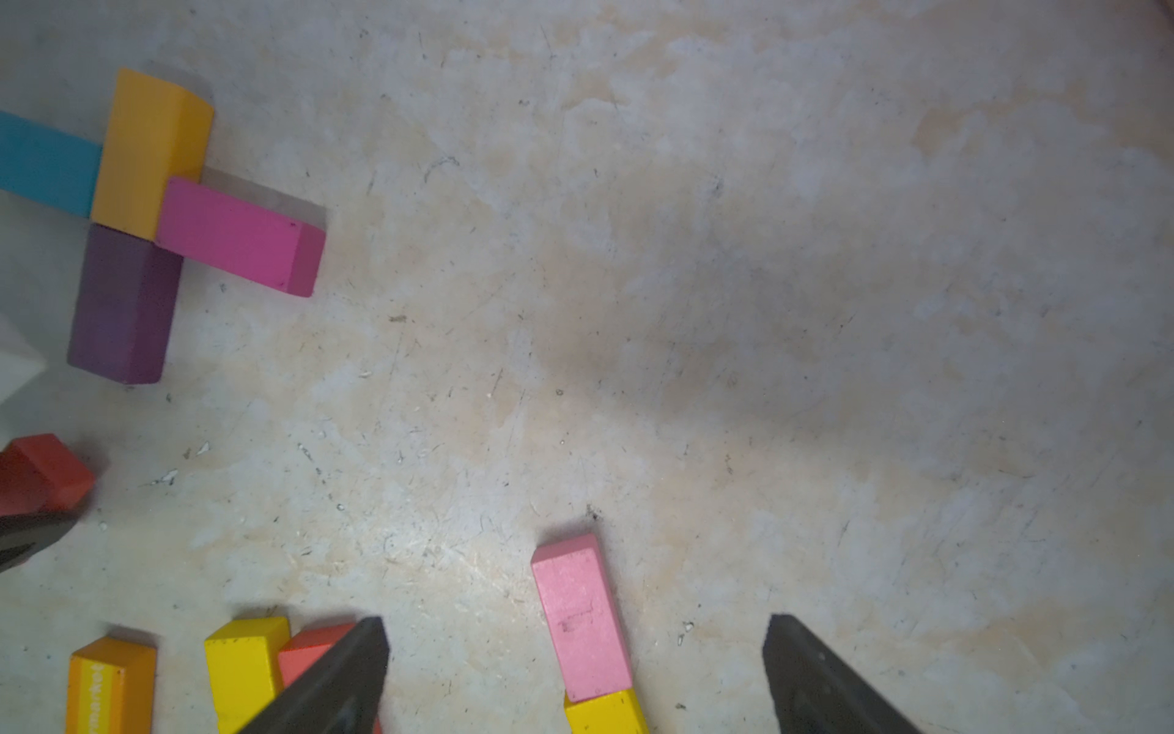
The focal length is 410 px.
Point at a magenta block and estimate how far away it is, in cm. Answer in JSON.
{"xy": [239, 233], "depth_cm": 16.5}
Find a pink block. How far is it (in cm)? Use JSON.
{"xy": [582, 622], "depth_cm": 17.1}
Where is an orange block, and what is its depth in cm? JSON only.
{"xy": [151, 151], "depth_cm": 16.3}
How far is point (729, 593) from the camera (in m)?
0.181
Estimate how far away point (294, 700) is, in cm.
6.8
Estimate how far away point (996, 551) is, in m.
0.174
